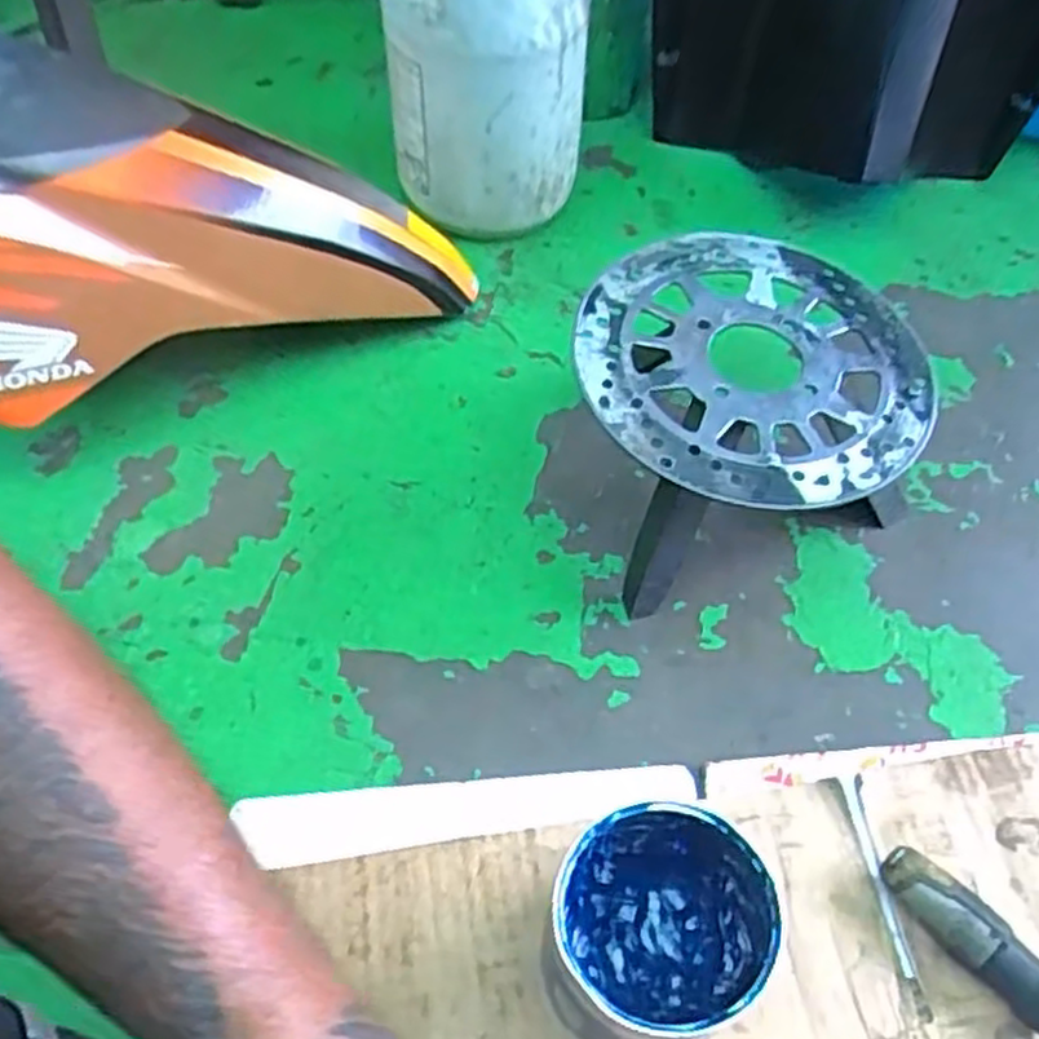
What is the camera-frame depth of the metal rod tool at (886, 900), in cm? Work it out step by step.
Opposite edges: (847, 775), (928, 1021)
Physical size parallel to the image plane ≈ 14.3 cm
Size in pixels = sqrt((928 - 847)^2 + (1021 - 775)^2) = 259 px
Focal length ≈ 960 px
Distance from the camera = focal length * physical size / size in pixels = 960 * 14.3 / 259 = 53.0 cm
